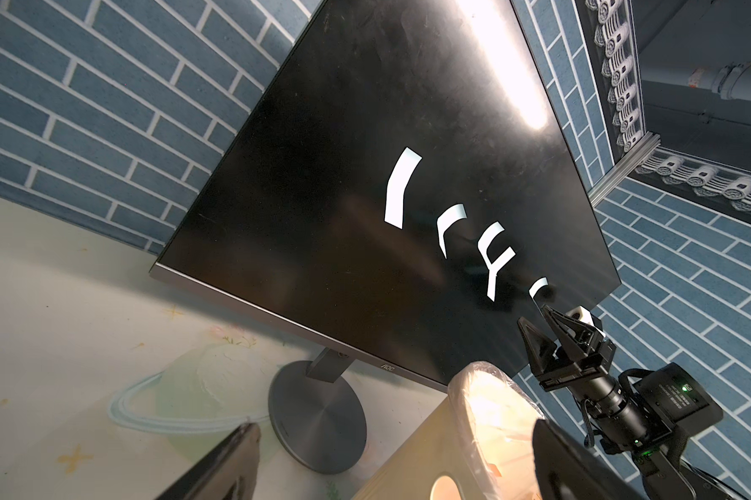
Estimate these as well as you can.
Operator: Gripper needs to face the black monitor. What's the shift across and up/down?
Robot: Left by 0.010 metres, up by 0.002 metres.
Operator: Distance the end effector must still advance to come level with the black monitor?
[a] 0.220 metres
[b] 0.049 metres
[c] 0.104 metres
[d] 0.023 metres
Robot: [a] 0.220 metres
